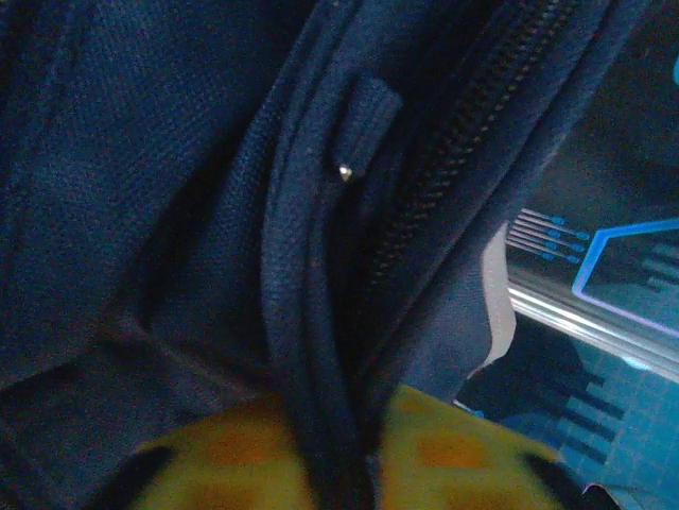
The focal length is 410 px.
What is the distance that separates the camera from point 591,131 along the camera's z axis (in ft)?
1.530

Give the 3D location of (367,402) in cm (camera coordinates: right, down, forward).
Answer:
(0.5, 2.7, 7.4)

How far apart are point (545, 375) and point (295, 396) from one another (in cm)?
86.5

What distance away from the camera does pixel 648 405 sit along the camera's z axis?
28.76 inches

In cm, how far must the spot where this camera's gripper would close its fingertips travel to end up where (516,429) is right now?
80.7

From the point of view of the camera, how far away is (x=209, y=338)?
0.090m

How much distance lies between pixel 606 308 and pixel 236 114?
0.849 metres

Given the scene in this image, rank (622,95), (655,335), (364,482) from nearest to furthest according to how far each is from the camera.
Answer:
(364,482), (622,95), (655,335)

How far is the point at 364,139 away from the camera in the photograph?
0.237 feet

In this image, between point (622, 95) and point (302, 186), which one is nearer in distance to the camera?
point (302, 186)

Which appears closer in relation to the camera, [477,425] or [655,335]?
[477,425]

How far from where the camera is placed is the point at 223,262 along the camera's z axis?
84 millimetres

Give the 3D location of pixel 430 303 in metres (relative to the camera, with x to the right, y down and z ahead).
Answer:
(0.016, 0.009, 0.073)

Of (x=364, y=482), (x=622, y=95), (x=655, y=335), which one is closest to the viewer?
(x=364, y=482)

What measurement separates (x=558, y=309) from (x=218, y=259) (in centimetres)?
88.1

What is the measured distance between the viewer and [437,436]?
0.066 meters

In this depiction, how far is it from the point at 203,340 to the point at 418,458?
5.2 cm

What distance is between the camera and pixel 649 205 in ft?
1.664

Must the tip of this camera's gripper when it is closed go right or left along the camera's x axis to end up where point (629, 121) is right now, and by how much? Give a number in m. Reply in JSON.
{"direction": "right", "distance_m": 0.306}

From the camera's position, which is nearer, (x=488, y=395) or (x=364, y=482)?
(x=364, y=482)

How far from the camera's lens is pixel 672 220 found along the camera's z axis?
50.7cm

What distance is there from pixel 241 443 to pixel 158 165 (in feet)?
0.179

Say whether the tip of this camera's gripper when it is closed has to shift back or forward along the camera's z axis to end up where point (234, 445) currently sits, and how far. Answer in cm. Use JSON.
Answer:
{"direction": "back", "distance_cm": 2.9}

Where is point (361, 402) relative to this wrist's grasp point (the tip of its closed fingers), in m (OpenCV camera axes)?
(0.003, -0.008, -0.019)

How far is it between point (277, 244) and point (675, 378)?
3.044 ft

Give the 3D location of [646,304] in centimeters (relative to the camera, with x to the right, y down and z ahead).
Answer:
(50.8, 8.2, 67.6)

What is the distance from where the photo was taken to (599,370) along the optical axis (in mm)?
779
